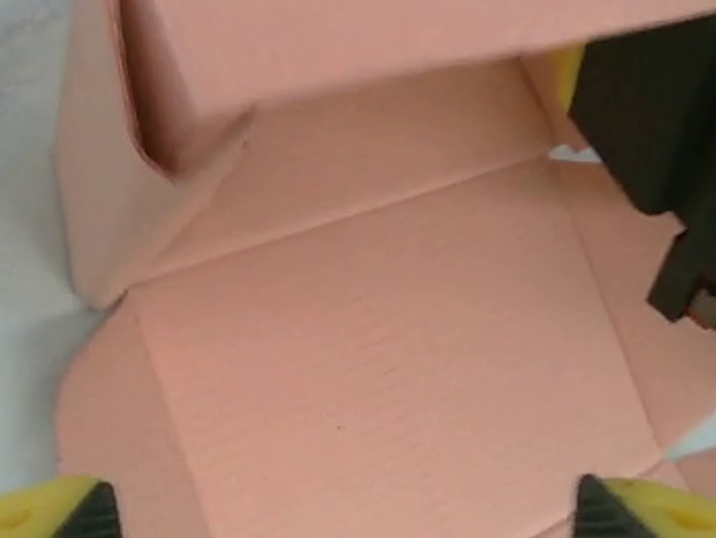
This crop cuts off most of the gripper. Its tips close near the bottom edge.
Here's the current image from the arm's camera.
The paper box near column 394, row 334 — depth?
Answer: 228 millimetres
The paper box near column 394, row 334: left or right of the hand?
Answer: Right
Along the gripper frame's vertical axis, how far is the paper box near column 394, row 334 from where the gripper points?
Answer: 58 millimetres down
